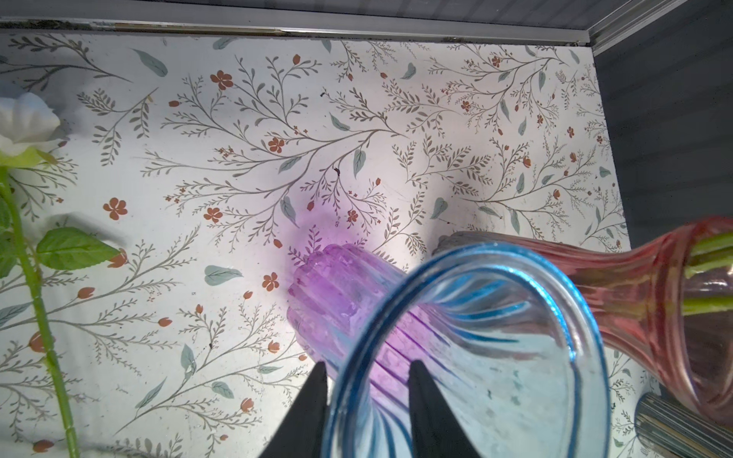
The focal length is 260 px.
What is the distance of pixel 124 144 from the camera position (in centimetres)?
22.7

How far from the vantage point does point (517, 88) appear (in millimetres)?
391

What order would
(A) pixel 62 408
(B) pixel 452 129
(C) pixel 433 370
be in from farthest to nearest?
(B) pixel 452 129, (A) pixel 62 408, (C) pixel 433 370

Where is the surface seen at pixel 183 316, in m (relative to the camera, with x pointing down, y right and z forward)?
(0.074, -0.167, 0.234)

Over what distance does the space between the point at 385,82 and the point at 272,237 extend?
8.66 inches

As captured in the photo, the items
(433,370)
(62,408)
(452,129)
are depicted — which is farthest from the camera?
(452,129)

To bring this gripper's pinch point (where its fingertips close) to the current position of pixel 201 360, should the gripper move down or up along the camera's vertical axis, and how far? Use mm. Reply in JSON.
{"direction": "down", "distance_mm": 62}

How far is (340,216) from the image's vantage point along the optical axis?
0.945ft

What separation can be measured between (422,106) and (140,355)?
0.384 m

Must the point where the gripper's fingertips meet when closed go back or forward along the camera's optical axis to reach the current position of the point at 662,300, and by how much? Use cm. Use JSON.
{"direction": "forward", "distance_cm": 2.8}

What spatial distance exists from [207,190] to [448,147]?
0.944 feet

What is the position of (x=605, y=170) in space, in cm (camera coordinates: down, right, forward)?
(-9.7, 41.9, 45.1)

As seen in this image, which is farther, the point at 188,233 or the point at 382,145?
the point at 382,145

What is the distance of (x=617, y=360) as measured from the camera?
1.413ft

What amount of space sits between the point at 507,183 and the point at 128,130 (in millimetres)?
442

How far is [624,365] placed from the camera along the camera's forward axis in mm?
435

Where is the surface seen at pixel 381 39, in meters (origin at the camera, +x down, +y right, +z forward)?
(-0.221, 0.018, 0.320)

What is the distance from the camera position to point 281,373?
0.258 meters

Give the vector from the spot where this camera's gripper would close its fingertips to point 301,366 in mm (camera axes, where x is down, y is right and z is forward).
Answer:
(82, -67, 171)

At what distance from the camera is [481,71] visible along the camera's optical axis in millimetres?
370

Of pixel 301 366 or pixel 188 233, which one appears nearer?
pixel 188 233

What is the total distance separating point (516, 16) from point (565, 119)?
0.172 meters

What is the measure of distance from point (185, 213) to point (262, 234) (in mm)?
69

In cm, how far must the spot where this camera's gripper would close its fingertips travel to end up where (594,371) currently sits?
8.1

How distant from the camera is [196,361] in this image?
23.5cm

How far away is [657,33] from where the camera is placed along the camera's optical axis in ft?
1.420
